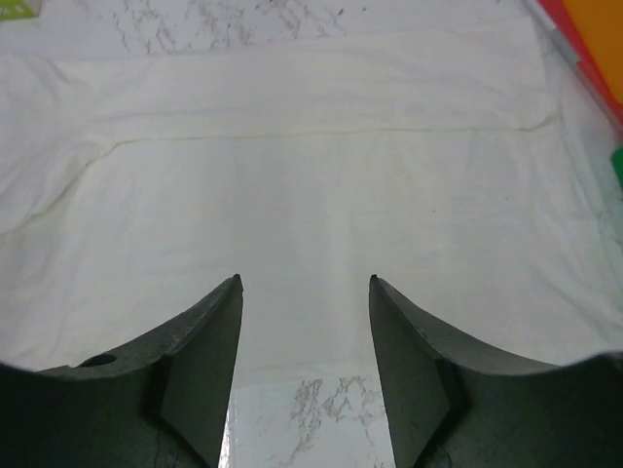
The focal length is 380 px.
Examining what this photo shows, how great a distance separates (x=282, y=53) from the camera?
0.397 m

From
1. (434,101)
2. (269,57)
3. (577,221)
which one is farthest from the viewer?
(269,57)

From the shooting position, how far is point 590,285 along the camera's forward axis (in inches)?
11.98

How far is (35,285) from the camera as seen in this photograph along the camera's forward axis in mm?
337

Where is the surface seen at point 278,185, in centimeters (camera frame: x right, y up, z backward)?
(-2.8, 4.5, -34.9)

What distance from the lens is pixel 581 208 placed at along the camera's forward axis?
0.324m

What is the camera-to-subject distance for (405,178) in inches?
13.51

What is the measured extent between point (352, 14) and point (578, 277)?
338mm

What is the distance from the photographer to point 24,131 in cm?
38.7

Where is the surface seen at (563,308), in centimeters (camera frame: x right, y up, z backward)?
(20.2, -5.9, -30.0)

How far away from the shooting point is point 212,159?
36.3 centimetres

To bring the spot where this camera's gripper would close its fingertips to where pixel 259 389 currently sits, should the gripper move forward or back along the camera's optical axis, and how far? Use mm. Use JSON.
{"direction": "forward", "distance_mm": 148}

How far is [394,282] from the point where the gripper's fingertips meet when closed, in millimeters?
183

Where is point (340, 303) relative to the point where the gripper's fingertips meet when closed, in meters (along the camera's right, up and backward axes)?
(0.027, -0.036, -0.164)

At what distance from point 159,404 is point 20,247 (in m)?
0.371

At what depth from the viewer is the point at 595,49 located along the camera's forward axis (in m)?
0.350

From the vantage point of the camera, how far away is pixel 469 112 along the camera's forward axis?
36.0 centimetres

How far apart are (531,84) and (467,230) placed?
16.8cm

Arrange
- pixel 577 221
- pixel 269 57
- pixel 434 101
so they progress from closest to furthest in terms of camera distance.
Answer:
pixel 577 221, pixel 434 101, pixel 269 57

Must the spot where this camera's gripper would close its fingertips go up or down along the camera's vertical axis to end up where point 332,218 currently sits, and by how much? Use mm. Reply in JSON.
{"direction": "up", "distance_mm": 35}

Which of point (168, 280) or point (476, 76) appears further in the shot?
point (476, 76)

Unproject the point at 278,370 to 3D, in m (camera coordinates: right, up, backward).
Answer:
(-0.024, -0.107, -0.301)

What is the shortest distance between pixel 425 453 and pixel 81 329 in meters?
0.328

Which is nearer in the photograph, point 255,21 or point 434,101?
point 434,101

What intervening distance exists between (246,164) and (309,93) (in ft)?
0.319

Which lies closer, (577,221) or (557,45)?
(577,221)

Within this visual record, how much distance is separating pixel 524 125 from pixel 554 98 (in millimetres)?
43
